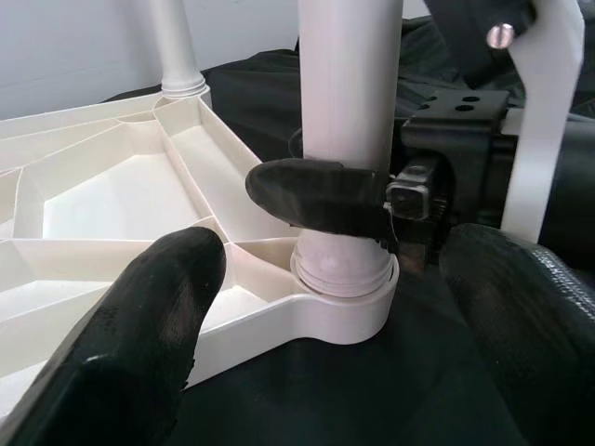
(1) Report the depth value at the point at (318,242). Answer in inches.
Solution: Approx. 6.4 inches.
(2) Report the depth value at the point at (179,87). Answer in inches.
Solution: Approx. 14.4 inches.
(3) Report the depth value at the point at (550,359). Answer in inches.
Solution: Approx. 2.4 inches.
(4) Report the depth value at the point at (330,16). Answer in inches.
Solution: Approx. 4.5 inches.
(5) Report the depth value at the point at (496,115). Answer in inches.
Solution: Approx. 4.3 inches.
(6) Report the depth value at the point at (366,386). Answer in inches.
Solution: Approx. 7.1 inches.
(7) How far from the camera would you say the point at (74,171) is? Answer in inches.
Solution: Approx. 11.5 inches.
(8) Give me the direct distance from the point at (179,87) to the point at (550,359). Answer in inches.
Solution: Approx. 14.8 inches.
